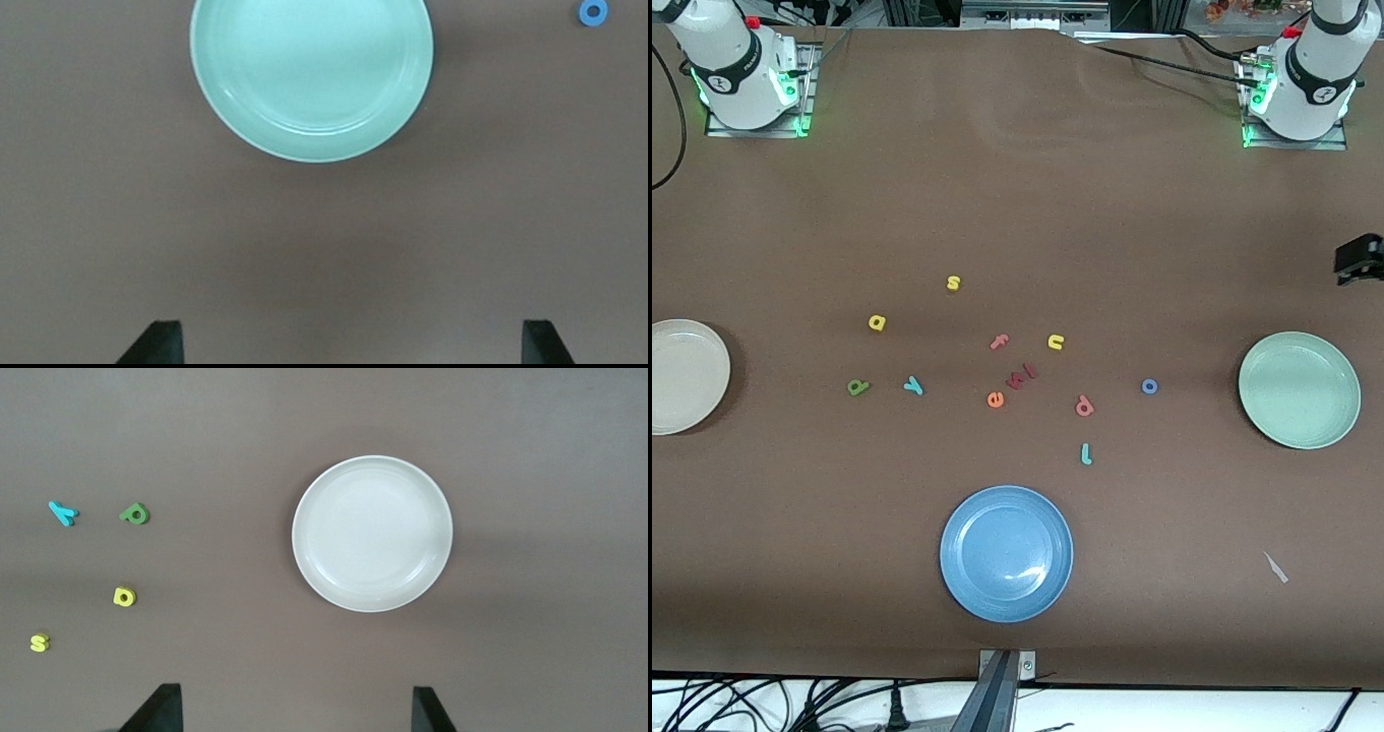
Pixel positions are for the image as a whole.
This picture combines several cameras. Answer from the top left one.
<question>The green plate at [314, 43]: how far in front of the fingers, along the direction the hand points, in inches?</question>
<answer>roughly 13.1 inches</answer>
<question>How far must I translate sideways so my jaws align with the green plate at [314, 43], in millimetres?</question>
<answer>55 millimetres left</answer>
